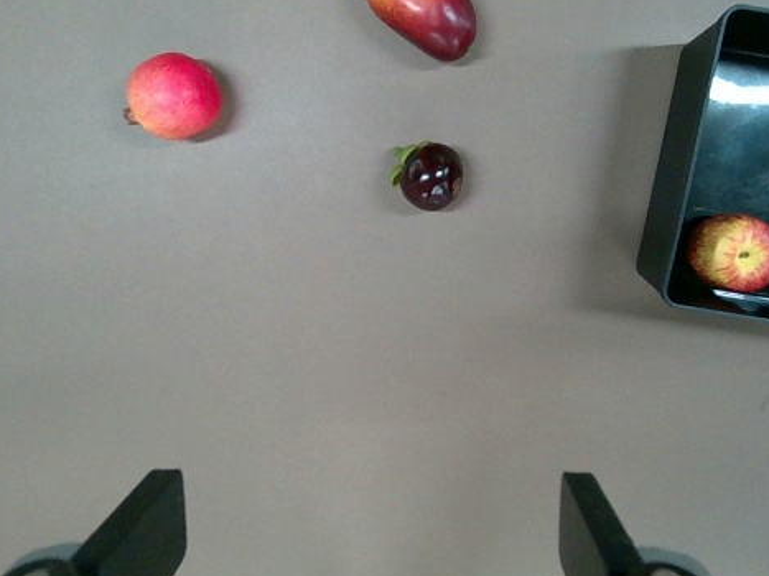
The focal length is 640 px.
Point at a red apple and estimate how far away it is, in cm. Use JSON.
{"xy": [733, 247], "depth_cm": 55.0}
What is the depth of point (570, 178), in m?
0.61
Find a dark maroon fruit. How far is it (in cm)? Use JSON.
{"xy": [427, 175], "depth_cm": 56.3}
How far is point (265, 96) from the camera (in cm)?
60.6
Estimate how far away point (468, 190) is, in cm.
61.5
